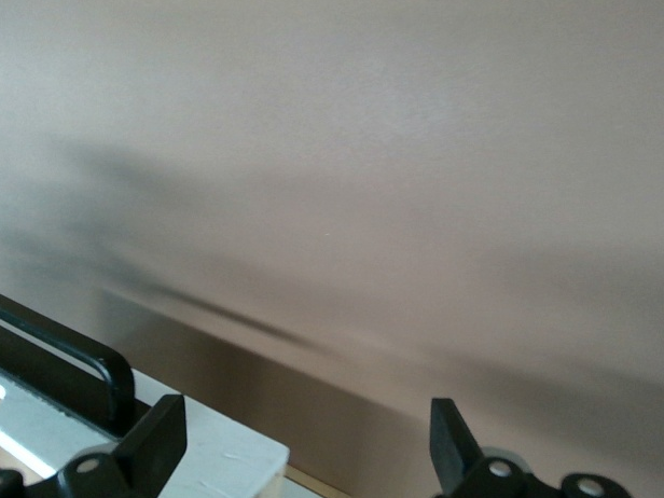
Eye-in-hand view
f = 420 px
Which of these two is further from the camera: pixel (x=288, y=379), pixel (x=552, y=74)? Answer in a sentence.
Of pixel (x=288, y=379) and pixel (x=552, y=74), the more remote from the camera is pixel (x=288, y=379).
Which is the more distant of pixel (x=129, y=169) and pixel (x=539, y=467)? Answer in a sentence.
Between pixel (x=129, y=169) and pixel (x=539, y=467), the more distant from the lens is pixel (x=129, y=169).
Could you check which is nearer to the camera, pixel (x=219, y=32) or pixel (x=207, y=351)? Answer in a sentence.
Of pixel (x=219, y=32) and pixel (x=207, y=351), the camera is closer to pixel (x=219, y=32).
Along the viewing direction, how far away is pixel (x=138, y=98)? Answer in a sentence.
Pixel (x=138, y=98) is at a depth of 38.3 cm.
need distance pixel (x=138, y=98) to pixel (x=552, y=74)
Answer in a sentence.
The distance of pixel (x=138, y=98) from pixel (x=552, y=74) is about 33.9 cm.
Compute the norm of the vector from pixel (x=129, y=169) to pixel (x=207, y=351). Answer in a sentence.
The 3D distance between pixel (x=129, y=169) and pixel (x=207, y=351) comes to 19.0 cm.
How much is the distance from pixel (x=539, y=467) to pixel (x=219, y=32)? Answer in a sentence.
The distance from pixel (x=539, y=467) to pixel (x=219, y=32) is 39.8 cm.
